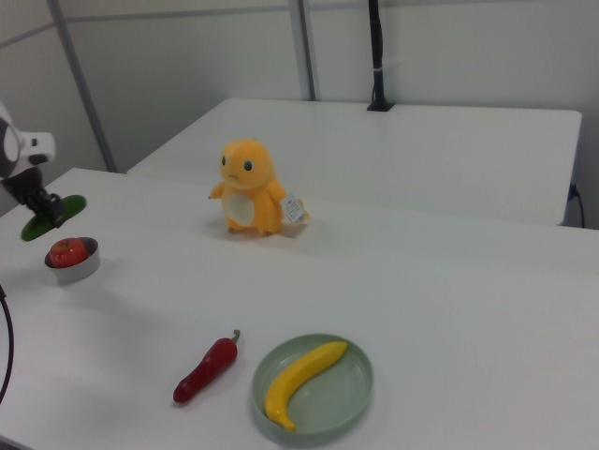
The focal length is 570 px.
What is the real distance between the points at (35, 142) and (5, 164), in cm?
13.6
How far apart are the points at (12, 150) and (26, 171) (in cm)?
12.5
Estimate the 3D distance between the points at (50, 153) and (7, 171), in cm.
11.8
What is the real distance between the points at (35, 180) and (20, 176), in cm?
3.4
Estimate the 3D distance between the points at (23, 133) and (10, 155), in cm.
14.0
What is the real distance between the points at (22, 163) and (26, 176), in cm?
4.1
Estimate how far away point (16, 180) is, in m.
1.087
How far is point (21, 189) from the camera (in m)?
1.107
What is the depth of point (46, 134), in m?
1.100
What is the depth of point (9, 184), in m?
1.092
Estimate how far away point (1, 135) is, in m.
0.951
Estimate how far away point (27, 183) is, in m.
1.104
